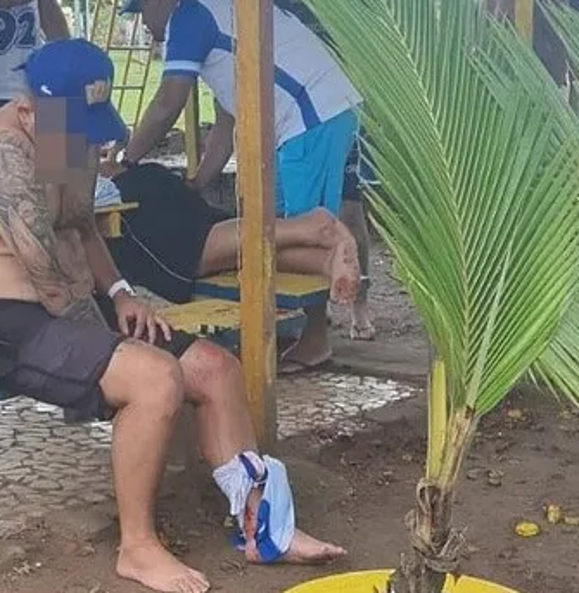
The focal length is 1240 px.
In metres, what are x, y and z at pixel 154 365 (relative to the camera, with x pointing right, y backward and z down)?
(-0.35, -3.23, 0.18)

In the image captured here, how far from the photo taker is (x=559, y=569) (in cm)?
346

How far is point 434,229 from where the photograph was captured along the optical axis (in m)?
2.29

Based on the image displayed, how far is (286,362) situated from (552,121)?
3011 millimetres

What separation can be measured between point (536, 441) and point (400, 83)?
2572 mm

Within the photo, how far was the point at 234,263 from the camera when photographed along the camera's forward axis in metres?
4.52

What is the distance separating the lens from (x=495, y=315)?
2.31 metres

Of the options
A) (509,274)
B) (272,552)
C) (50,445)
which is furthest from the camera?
(50,445)

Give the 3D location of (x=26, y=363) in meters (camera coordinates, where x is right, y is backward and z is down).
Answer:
(-0.69, -3.25, 0.18)

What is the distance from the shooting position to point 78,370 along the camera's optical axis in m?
3.22

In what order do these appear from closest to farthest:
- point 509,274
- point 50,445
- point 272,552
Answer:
point 509,274, point 272,552, point 50,445

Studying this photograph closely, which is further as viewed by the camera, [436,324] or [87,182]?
[87,182]

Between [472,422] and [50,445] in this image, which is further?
[50,445]

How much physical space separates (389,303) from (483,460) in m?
2.39

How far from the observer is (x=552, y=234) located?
7.50 feet

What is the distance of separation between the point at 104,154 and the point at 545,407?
1996mm

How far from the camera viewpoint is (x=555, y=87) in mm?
2584

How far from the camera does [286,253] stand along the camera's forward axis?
447 centimetres

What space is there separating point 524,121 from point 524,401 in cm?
278

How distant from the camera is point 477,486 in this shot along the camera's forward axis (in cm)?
413

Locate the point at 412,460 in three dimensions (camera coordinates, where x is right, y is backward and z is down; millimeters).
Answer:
(424, -4355, 566)

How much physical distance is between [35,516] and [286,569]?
800mm

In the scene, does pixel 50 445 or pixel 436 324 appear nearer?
pixel 436 324
